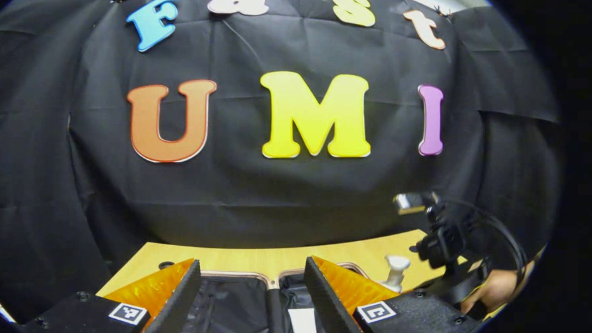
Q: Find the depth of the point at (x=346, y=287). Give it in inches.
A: Approximately 3.9 inches.
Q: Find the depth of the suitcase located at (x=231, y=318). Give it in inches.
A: Approximately 11.3 inches.
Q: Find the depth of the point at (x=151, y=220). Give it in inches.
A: Approximately 22.2 inches.
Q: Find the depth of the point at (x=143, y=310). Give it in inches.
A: Approximately 2.0 inches.
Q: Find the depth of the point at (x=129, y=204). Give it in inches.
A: Approximately 21.1 inches.
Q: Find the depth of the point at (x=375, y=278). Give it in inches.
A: Approximately 19.3 inches.
